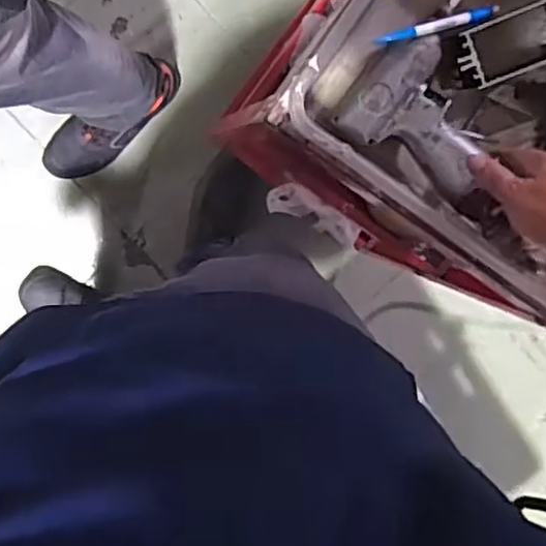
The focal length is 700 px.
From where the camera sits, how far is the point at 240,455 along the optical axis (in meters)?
0.275

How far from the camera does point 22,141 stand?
125.5 centimetres

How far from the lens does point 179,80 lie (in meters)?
1.283

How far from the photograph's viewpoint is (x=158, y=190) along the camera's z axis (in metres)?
1.327

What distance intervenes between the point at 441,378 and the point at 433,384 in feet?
0.056

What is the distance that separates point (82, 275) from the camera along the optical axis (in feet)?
4.354

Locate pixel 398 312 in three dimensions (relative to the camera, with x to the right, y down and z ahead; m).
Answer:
(0.235, 0.069, 1.457)

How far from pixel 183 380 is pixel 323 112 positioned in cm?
43.3

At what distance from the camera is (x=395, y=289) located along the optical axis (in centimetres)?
145.9

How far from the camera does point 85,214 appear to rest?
1.307 metres

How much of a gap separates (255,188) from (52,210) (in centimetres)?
40.4

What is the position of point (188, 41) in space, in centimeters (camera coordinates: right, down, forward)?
(-16.3, -44.3, 128.1)

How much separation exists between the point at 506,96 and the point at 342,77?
16.0 cm

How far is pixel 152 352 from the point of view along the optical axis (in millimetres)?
333

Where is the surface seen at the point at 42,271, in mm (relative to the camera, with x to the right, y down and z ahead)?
(-450, -5, 1308)

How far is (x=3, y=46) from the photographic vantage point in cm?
59.9
